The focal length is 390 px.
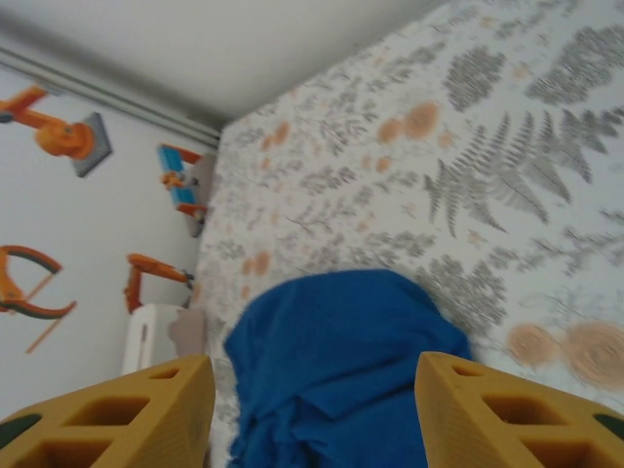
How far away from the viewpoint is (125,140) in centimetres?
73.3

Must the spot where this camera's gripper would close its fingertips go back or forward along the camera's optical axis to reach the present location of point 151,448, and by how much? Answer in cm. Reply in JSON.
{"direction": "back", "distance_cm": 3.3}

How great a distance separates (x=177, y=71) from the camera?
2.224ft

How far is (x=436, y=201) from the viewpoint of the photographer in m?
0.351

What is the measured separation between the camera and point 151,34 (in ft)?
1.917

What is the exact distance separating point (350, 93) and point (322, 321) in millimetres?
288

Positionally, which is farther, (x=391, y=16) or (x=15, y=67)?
(x=15, y=67)

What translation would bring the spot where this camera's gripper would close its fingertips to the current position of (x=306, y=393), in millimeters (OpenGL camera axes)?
(-6, -98, -221)

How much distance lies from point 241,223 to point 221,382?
0.807 ft

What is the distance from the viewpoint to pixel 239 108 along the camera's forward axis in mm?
778

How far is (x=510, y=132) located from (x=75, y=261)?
0.694m

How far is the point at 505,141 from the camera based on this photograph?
31.2cm

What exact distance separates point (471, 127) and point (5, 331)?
72.6cm

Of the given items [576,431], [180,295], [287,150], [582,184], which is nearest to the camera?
[576,431]

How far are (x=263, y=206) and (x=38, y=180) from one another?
395mm

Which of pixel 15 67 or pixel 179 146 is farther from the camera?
pixel 179 146

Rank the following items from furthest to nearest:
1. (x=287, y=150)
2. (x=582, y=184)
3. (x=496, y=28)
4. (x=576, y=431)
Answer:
(x=287, y=150), (x=496, y=28), (x=582, y=184), (x=576, y=431)

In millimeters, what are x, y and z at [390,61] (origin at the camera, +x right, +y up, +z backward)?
(89, 197, -439)

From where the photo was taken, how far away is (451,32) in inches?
14.93

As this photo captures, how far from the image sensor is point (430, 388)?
0.084 meters

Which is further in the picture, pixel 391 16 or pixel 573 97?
pixel 391 16

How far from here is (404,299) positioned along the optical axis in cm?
32.7

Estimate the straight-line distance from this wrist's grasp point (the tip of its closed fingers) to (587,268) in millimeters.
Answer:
238

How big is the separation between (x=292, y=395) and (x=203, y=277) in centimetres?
42.0

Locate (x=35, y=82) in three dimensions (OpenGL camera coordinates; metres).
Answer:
(-0.471, 0.256, -0.645)

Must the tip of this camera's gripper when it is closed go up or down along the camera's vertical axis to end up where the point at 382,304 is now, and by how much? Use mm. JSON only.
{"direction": "down", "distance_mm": 28}

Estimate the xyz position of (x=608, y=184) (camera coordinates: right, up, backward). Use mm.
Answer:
(195, 32, -250)
